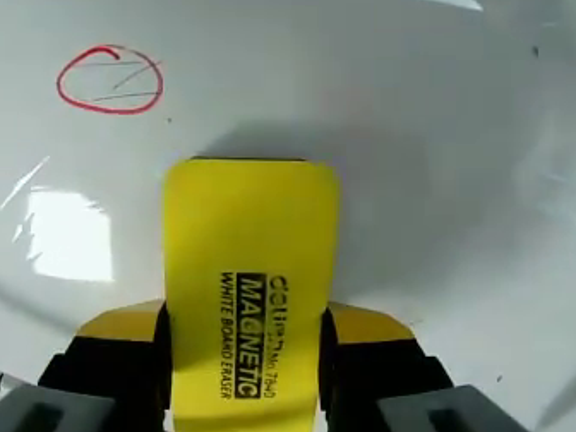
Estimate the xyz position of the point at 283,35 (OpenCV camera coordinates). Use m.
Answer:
(0.000, -0.063, 0.116)

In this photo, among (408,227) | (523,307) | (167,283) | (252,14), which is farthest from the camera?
(523,307)

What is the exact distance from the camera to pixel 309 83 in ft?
0.40

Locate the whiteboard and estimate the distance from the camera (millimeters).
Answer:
(460, 59), 126 millimeters

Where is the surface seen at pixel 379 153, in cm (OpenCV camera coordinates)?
(3.4, -2.2, 13.0)

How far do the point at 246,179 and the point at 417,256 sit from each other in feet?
0.28

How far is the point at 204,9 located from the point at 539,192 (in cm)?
17.0

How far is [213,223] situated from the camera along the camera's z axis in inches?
3.55

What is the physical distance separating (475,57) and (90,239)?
17.3 centimetres

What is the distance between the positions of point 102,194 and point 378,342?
0.10 metres

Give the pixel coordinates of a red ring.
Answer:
(110,79)

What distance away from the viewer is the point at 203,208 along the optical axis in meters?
0.09

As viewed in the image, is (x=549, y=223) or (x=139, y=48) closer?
(x=139, y=48)

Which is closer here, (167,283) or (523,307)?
(167,283)

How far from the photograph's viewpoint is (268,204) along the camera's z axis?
0.09 meters

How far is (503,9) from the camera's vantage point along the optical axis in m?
0.12

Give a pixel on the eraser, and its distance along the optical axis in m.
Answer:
[252,299], 0.093 m

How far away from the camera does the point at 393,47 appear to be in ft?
0.40

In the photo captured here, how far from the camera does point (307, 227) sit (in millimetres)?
93

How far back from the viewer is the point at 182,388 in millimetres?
97
